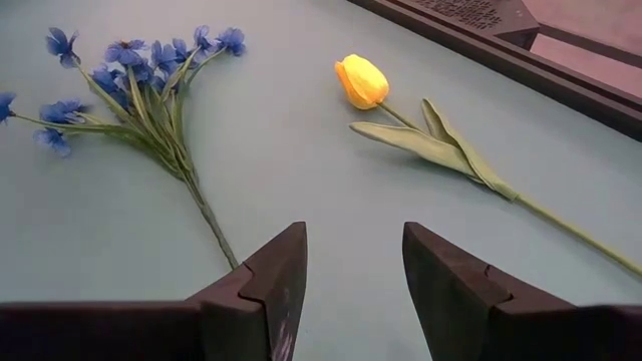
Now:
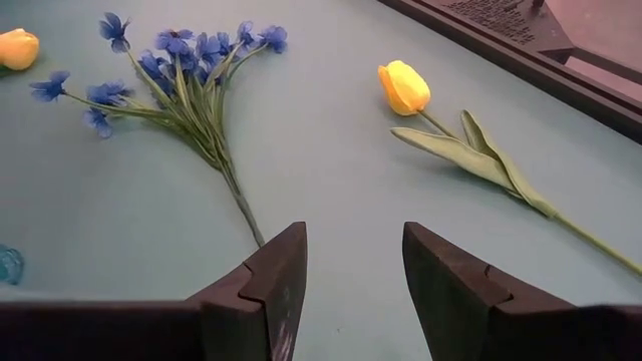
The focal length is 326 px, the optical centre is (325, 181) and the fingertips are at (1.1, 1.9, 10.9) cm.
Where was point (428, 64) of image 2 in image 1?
[385, 56]
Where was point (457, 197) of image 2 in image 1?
[420, 187]
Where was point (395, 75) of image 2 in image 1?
[351, 70]
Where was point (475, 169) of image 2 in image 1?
[436, 158]
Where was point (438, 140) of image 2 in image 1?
[397, 132]
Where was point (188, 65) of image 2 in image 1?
[142, 76]
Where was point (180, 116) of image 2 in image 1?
[138, 129]
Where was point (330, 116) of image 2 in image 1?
[291, 116]
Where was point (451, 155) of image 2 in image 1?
[411, 146]
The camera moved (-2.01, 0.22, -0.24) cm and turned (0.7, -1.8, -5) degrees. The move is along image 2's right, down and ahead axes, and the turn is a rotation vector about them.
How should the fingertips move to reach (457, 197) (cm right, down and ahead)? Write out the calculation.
Match in image 1: (420, 187)
Lens distortion: small
Corrected for the turn = (420, 187) rotated by (-0.7, 1.8, 5) degrees = (430, 200)
Parallax in x = 430 - 457 = -27 px
Pixels from centre = 430 - 325 = 105 px
Depth = (focal length * move right - pixels from centre * move ahead) / parallax = (326 * (-2.01) - 105 * (-0.24)) / (-27) = (-655.26 - (-25.2)) / (-27) = -630.06 / (-27) = 23.3 cm
Right of the camera = (x - centre x) * depth / focal length = (457 - 325) * 23.3 / 326 = 9.4 cm
Down from the camera = (y - centre y) * depth / focal length = (197 - 181) * 23.3 / 326 = 1.1 cm
Offset = (right, down, depth) - fingertips = (9.4, 1.1, 23.3) - (1.1, 1.9, 10.9) = (8.3, -0.8, 12.4) cm
Between the fingers? no
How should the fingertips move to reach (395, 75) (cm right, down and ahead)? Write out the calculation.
Match in image 1: (351, 70)
Lens distortion: small
Corrected for the turn = (351, 70) rotated by (-0.7, 1.8, 5) degrees = (371, 77)
Parallax in x = 371 - 395 = -24 px
Pixels from centre = 371 - 325 = 46 px
Depth = (focal length * move right - pixels from centre * move ahead) / parallax = (326 * (-2.01) - 46 * (-0.24)) / (-24) = (-655.26 - (-11.04)) / (-24) = -644.22 / (-24) = 26.8 cm
Right of the camera = (x - centre x) * depth / focal length = (395 - 325) * 26.8 / 326 = 5.8 cm
Down from the camera = (y - centre y) * depth / focal length = (75 - 181) * 26.8 / 326 = -8.7 cm
Offset = (right, down, depth) - fingertips = (5.8, -8.7, 26.8) - (1.1, 1.9, 10.9) = (4.7, -10.6, 15.9) cm
Between the fingers? no
